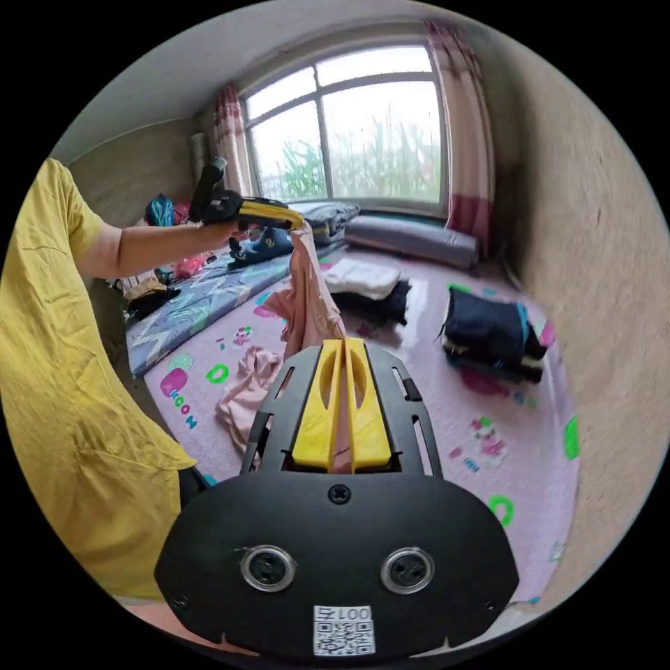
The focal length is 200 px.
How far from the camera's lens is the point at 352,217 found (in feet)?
4.845

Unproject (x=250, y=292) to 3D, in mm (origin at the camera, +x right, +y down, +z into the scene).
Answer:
(-478, -266, 1007)

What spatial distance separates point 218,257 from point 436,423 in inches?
78.81

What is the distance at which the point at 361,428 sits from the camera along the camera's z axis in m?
0.069

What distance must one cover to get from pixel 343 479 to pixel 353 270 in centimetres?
87.8

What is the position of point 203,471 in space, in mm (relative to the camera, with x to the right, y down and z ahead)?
(-359, 347, 387)

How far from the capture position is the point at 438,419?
491 millimetres

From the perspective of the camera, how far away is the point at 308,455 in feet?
0.199

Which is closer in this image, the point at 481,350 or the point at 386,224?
the point at 481,350

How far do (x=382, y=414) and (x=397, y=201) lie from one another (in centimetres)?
205.2

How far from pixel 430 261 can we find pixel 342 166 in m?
1.351

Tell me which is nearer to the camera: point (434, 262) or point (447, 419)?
point (447, 419)

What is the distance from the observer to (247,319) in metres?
0.870

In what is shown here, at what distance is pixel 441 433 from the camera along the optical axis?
0.463 meters

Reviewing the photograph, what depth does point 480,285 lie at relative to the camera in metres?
0.995

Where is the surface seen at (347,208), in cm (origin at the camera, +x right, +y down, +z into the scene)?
(7.9, -111.3, 143.8)

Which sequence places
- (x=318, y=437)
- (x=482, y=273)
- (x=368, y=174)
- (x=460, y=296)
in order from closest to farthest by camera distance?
(x=318, y=437) < (x=460, y=296) < (x=482, y=273) < (x=368, y=174)

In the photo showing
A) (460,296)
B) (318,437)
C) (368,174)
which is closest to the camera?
(318,437)

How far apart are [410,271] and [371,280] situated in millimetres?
526

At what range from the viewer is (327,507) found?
0.136 feet

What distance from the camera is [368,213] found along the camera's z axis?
1.609 meters

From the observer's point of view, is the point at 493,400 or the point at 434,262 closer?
the point at 493,400

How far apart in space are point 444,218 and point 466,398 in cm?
155.9
